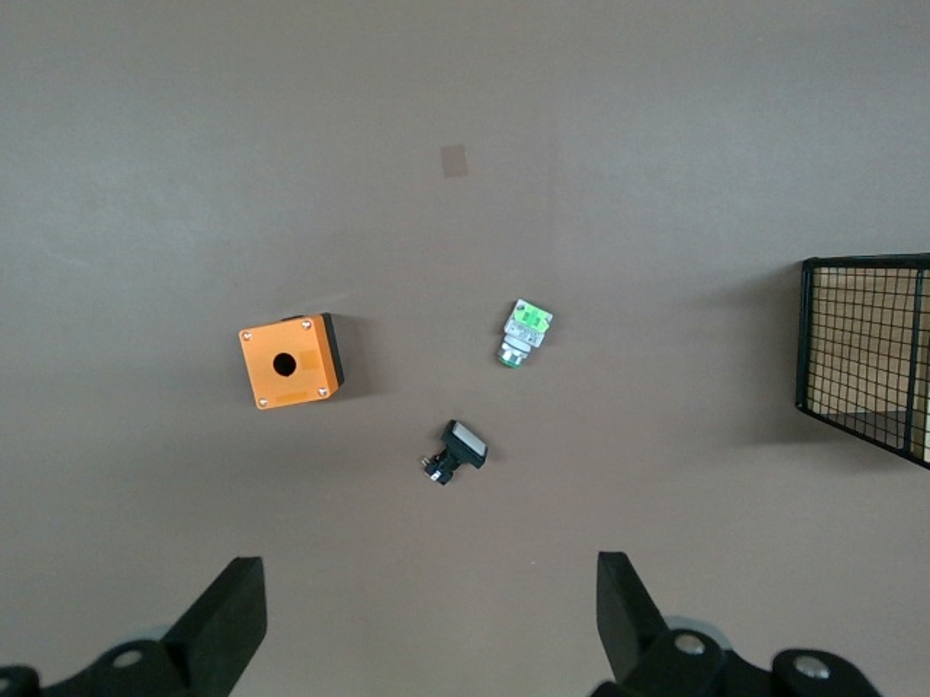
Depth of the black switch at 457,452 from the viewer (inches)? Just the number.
22.5
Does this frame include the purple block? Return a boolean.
false
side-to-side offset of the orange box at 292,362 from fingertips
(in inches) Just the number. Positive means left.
6.2
